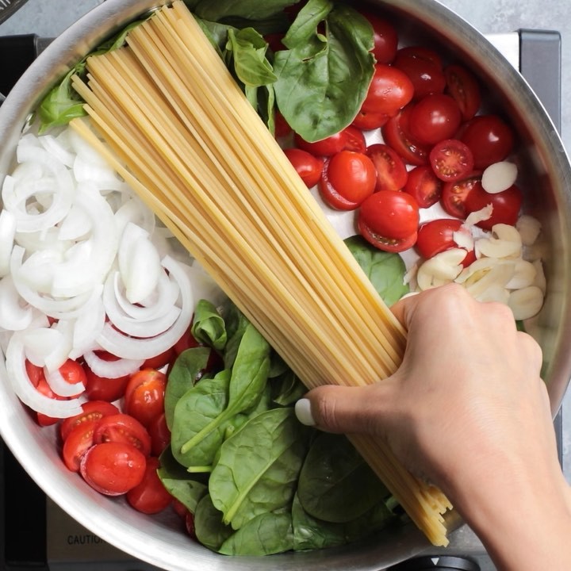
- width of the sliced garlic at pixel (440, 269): 15 mm
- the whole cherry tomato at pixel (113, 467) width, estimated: 25 mm
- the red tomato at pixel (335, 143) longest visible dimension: 33 mm
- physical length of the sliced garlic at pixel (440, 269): 28 mm
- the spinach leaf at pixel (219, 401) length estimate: 68 mm
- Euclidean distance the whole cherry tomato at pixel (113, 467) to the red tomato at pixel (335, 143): 186 mm
